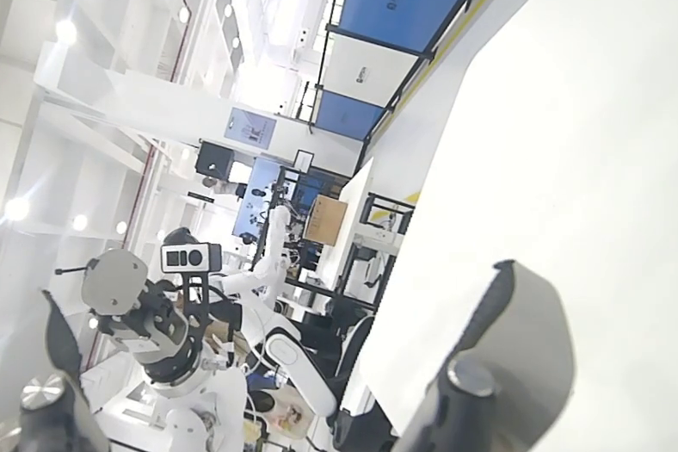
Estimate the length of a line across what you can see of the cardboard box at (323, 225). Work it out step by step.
Real size ≈ 23.3 cm
Edges: (318, 242), (332, 198)
Size in pixels = √((332 - 318)² + (242 - 198)²) = 46 px
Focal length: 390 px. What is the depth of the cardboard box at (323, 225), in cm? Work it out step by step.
Depth = focal length × real size / size in pixels = 390 × 23.3 / 46 = 197.5 cm
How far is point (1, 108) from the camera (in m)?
2.86
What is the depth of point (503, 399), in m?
0.08
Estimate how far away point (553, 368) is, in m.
0.08
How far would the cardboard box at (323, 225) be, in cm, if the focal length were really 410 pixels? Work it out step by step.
Depth = focal length × real size / size in pixels = 410 × 23.3 / 46 = 207.7 cm
